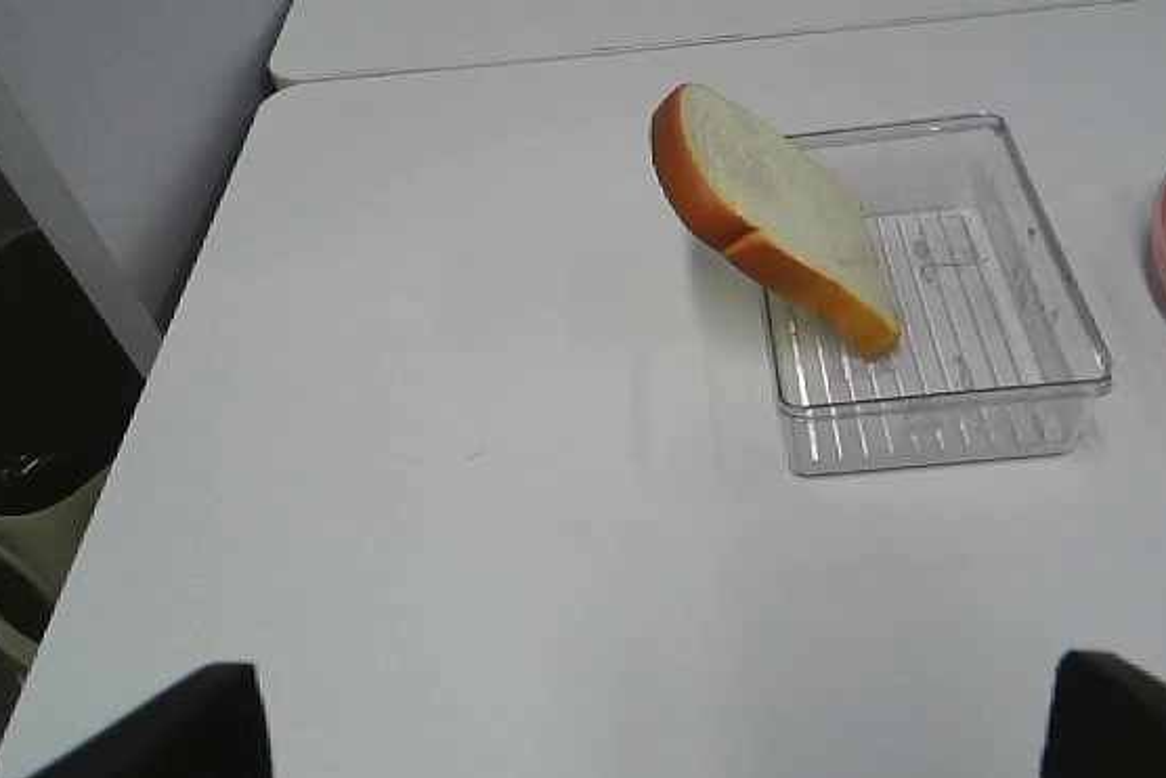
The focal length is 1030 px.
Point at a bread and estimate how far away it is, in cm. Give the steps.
Position in the image: (745, 189)
Opposite edges: (653, 121), (894, 302)
Apparent size = sqrt((894 - 653)**2 + (302 - 121)**2) = 301 px
Real size ~ 13.9 cm
Depth = focal length * real size / apparent size = 1030 * 13.9 / 301 = 47.6 cm
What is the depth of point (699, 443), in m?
0.465
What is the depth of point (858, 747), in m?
0.366
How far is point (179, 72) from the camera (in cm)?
61.6
